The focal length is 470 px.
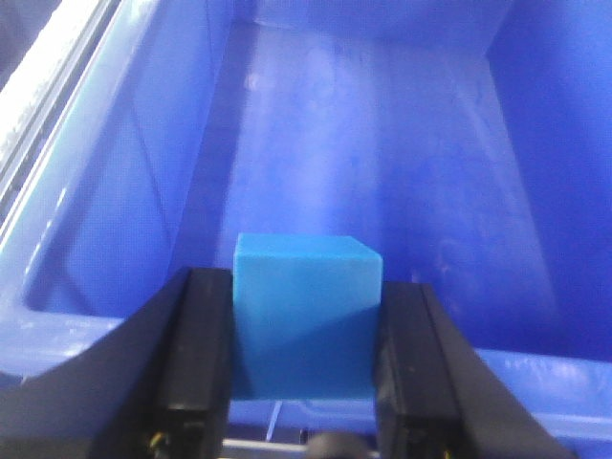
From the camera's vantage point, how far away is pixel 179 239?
1.193 feet

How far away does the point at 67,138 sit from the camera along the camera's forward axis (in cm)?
20.5

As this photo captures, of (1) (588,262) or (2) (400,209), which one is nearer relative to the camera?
(1) (588,262)

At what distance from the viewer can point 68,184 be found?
0.194m

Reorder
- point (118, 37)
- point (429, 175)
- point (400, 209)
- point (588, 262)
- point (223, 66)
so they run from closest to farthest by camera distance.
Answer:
1. point (118, 37)
2. point (588, 262)
3. point (400, 209)
4. point (429, 175)
5. point (223, 66)

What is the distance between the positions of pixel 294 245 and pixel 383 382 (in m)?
0.034

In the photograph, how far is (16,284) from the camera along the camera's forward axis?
0.547ft

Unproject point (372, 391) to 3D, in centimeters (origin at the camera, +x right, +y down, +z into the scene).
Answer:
(1.7, 4.1, 10.5)

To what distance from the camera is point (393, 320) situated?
9.4 cm

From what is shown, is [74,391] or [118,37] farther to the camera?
[118,37]

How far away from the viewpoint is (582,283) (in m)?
0.350

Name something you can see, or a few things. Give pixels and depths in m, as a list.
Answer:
- blue bin (382,142): 0.454 m
- blue block (306,316): 0.101 m

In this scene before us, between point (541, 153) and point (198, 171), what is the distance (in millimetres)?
302

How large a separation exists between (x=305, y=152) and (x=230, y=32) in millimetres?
187

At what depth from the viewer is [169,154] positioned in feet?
1.081

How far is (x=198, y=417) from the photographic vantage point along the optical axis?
73mm

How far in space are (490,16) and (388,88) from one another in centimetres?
14.4

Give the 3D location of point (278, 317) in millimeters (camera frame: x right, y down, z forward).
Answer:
(-3, 23, 101)
